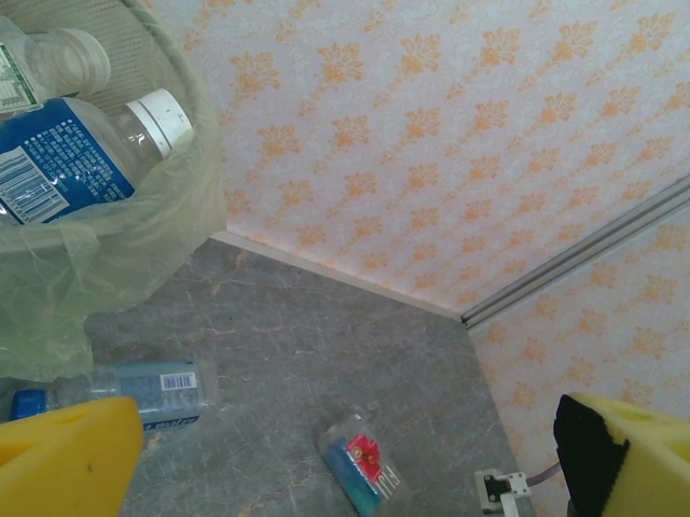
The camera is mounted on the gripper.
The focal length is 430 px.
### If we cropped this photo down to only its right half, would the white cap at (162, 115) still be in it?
no

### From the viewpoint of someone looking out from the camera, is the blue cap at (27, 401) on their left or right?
left

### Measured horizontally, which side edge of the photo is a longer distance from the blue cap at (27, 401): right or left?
right

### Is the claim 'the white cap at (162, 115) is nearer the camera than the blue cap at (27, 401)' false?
no

